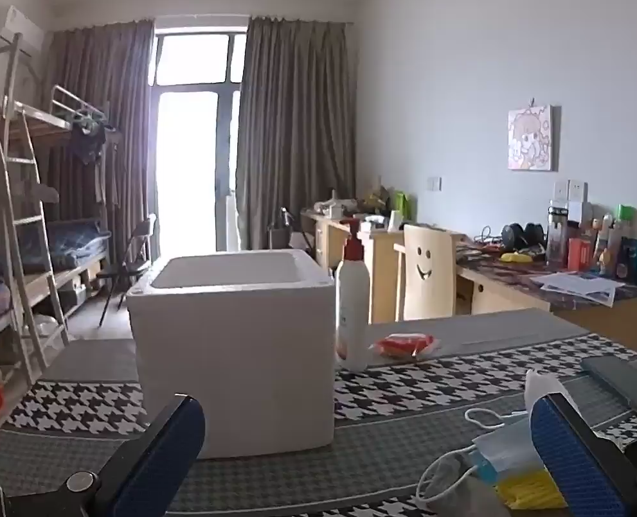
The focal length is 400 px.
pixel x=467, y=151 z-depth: 209.5 cm
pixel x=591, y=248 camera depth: 115.4 cm
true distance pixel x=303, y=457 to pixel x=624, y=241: 129.7 cm
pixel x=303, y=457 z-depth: 33.3 cm
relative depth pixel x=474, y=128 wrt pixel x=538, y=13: 62.9 cm
